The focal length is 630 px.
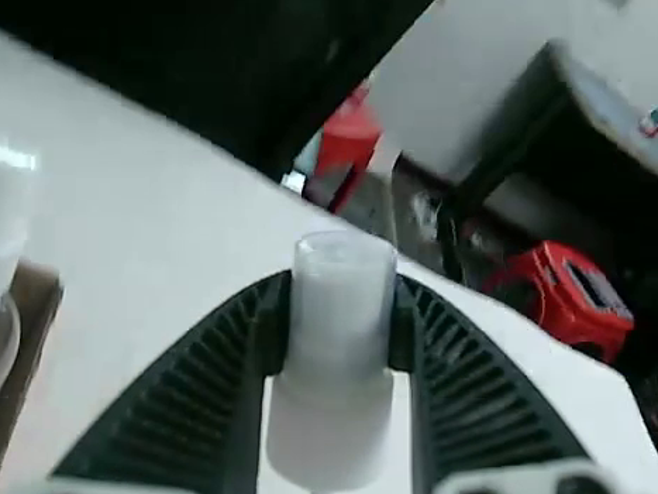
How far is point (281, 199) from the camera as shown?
0.49 m

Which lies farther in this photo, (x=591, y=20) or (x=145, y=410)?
(x=591, y=20)

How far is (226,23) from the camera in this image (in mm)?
597

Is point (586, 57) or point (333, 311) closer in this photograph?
point (333, 311)

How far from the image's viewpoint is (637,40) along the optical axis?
6.045 ft

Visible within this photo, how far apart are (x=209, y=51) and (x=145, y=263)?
315mm

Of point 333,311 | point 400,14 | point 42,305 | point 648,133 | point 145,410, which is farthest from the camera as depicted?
point 648,133

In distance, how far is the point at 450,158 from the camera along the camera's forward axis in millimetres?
2143

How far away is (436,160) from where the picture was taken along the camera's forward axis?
2.15 metres

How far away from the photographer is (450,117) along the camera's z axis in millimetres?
2057

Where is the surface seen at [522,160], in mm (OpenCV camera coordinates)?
(584, -262, 1874)

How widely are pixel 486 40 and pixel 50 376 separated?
1.83 metres

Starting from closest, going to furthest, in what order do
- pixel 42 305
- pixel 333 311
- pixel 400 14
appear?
pixel 333 311 < pixel 42 305 < pixel 400 14

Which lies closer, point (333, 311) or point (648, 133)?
point (333, 311)

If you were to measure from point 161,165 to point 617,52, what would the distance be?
1831 millimetres

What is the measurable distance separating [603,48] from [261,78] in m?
1.59

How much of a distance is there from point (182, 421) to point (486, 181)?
194.1 cm

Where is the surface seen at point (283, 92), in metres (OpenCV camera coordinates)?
(-0.046, -0.157, 0.645)

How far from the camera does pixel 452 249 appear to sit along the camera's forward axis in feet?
6.17

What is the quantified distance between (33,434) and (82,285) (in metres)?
0.08

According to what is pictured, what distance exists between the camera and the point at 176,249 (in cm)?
39.5

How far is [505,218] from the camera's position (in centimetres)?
206.5

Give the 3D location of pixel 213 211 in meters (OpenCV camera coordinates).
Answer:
(-0.078, -0.025, 0.437)
